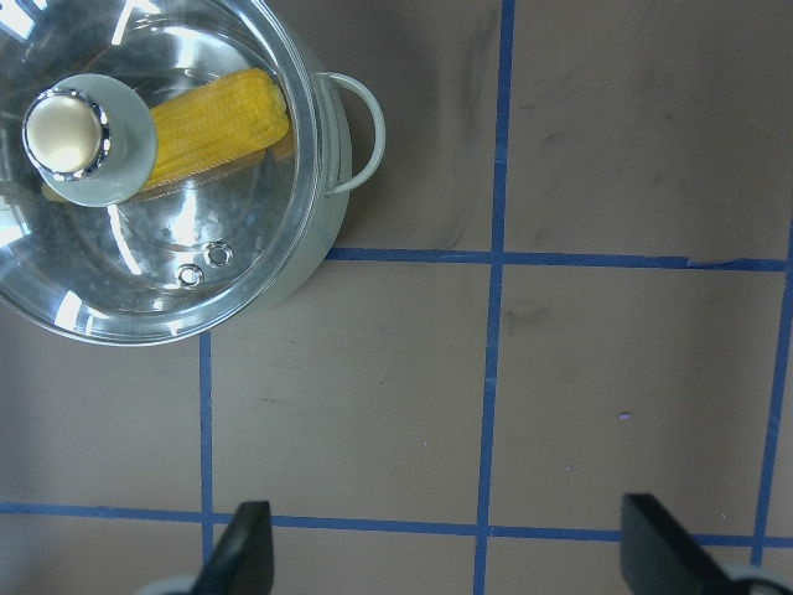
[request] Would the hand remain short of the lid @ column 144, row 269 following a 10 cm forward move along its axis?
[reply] Yes
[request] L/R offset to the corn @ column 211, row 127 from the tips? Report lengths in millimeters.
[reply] Left: 135 mm
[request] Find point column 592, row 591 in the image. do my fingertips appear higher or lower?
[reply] Higher
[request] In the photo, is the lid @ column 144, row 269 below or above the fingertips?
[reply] Above
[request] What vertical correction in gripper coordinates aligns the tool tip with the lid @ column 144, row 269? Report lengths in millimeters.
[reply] Up: 55 mm
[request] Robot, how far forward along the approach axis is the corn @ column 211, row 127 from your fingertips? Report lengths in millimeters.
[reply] Approximately 227 mm
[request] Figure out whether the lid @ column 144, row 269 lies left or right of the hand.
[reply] Left
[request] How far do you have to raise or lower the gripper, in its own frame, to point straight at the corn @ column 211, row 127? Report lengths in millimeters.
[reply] Up: 149 mm
